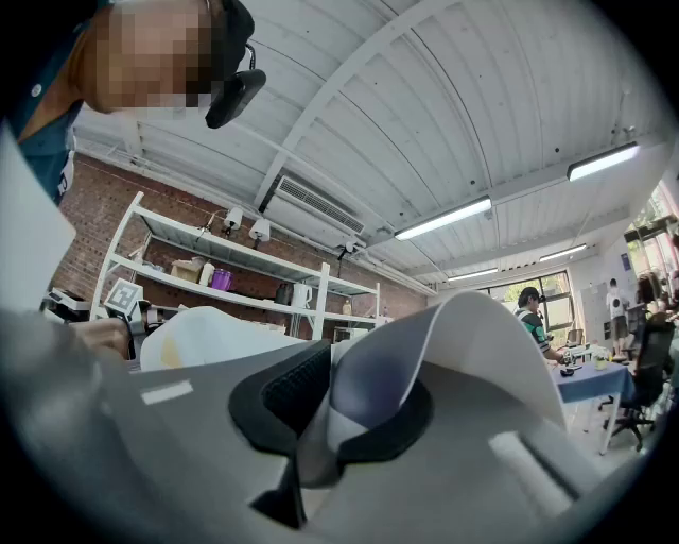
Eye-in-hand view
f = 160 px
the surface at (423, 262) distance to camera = 3.6 m
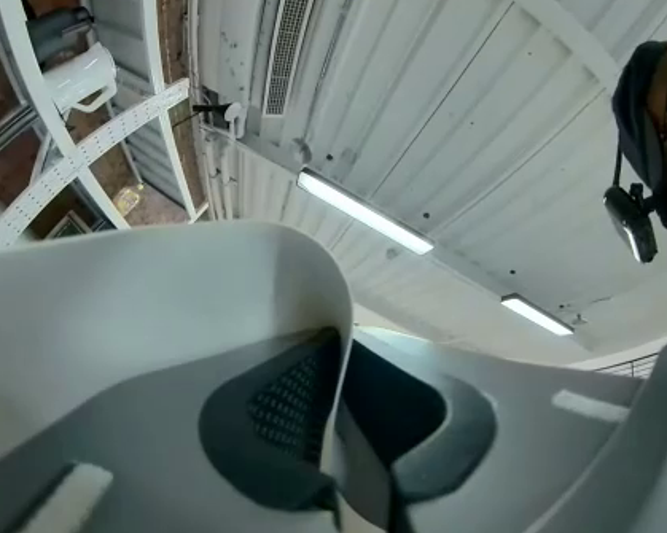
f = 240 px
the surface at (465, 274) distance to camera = 2.2 m
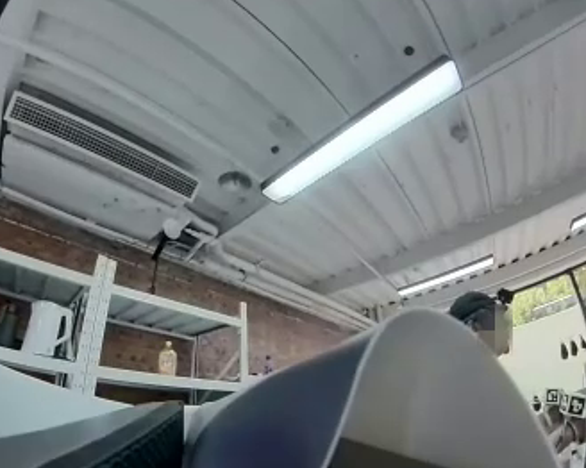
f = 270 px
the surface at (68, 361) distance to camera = 0.8 m
